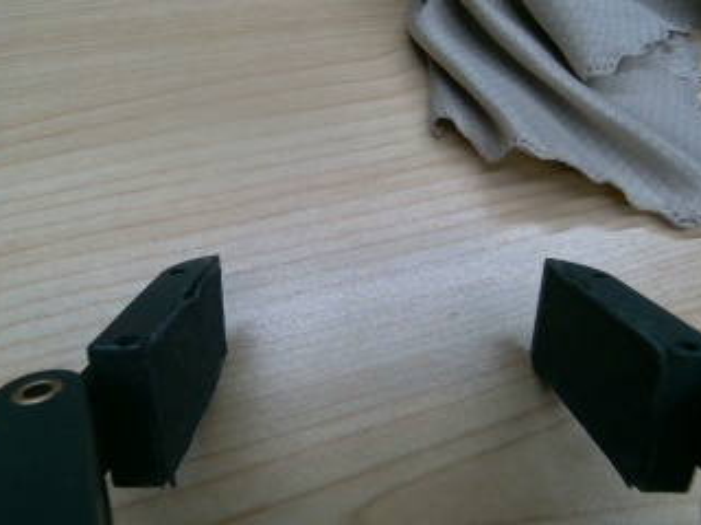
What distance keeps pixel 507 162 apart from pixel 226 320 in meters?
0.09

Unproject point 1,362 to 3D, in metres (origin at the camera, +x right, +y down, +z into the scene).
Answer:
(-0.077, 0.022, 0.101)

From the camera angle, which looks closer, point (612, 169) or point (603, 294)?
point (603, 294)

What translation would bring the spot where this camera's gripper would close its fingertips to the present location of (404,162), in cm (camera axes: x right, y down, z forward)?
(0.9, -3.5, 1.9)

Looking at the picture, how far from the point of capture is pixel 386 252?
11.8cm

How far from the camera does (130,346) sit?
60mm

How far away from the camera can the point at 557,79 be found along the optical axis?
136 mm

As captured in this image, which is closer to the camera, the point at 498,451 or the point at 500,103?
the point at 498,451

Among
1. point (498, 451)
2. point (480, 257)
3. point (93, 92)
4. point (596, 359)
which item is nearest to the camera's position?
point (596, 359)

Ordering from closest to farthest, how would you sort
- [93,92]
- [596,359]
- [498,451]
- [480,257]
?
[596,359], [498,451], [480,257], [93,92]

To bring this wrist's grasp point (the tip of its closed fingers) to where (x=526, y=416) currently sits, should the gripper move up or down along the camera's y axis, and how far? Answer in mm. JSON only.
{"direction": "down", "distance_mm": 24}

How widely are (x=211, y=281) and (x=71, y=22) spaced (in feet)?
0.45

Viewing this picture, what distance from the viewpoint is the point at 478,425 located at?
3.85 inches

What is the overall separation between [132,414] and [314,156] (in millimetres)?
88

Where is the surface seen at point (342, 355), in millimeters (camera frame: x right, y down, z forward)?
(-2, 20, 104)

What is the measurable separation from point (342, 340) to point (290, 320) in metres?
0.01

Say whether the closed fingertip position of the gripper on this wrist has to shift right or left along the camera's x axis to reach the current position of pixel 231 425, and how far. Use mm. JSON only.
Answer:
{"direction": "left", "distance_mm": 30}

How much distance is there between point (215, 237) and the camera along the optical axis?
0.12m

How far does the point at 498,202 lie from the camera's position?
0.414 feet

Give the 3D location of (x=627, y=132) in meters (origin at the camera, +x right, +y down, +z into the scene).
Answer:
(0.074, -0.035, 0.130)

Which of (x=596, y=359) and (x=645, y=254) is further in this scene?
(x=645, y=254)

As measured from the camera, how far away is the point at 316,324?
0.11 metres

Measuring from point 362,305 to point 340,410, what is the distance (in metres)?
0.02

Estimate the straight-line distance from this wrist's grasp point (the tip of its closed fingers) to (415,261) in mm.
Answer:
13

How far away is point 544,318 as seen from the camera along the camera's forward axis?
0.09 m

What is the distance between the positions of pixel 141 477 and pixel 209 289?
3.1 cm

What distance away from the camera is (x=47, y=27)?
0.522 ft
